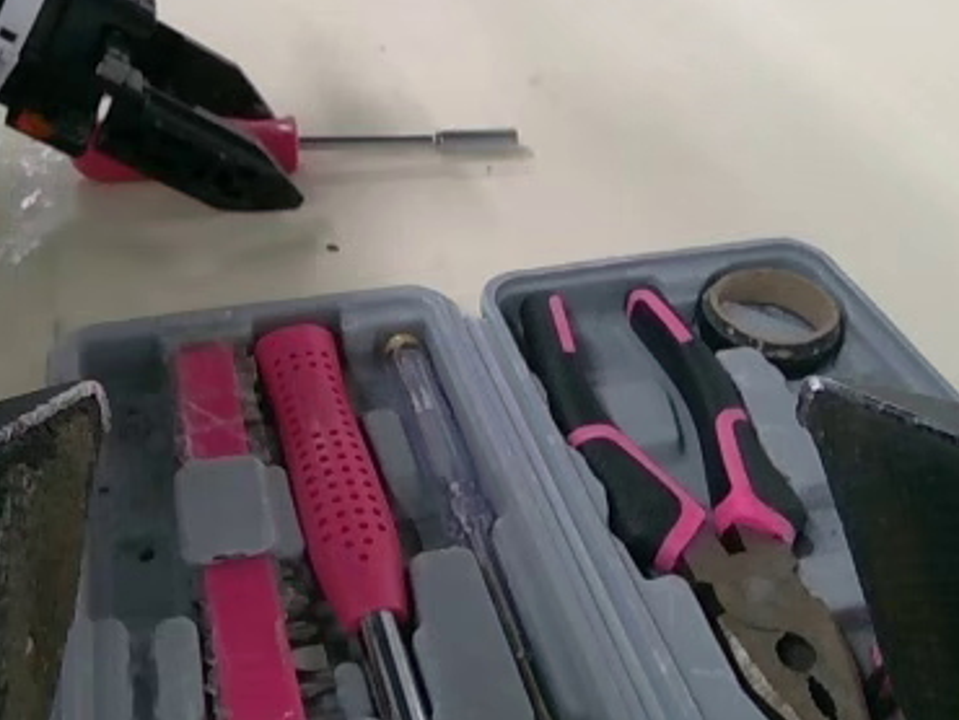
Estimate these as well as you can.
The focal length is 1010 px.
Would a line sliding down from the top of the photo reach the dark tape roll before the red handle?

yes

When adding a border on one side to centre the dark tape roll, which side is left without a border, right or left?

left

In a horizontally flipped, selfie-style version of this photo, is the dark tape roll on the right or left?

left

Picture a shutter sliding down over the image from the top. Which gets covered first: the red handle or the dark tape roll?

the dark tape roll

